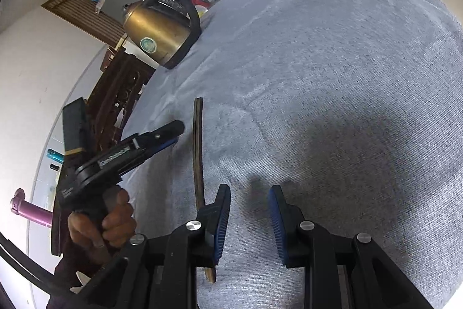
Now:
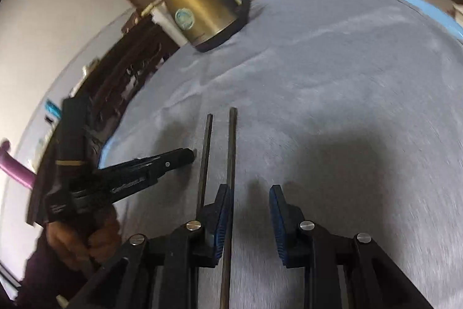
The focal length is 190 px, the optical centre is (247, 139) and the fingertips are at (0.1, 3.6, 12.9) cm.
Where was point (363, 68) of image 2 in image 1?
[291, 41]
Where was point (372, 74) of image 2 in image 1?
[298, 43]
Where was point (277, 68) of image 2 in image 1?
[222, 61]
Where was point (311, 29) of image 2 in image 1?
[246, 21]
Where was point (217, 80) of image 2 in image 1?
[182, 86]
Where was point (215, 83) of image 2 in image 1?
[181, 88]
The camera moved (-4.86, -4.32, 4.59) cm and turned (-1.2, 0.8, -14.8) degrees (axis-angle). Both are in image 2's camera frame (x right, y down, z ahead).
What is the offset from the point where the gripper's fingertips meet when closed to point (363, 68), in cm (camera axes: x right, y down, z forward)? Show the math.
In image 1: (291, 41)
Lens distortion: too large to triangulate
Depth by eye ≈ 16.1 cm
Right of the camera ≈ 12.1 cm
Down from the camera ≈ -7.4 cm
Offset = (right, down, depth) - fingertips = (12.1, -7.4, 16.1) - (0.1, 3.6, 12.9) = (12.0, -11.0, 3.2) cm
Between the fingers? no
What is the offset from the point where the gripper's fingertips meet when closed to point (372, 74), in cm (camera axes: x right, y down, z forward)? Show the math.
In image 1: (298, 43)
Lens distortion: too large to triangulate
Depth by eye ≈ 15.2 cm
Right of the camera ≈ 12.4 cm
Down from the camera ≈ -6.5 cm
Offset = (right, down, depth) - fingertips = (12.4, -6.5, 15.2) - (0.1, 3.6, 12.9) = (12.3, -10.1, 2.3) cm
Between the fingers? no
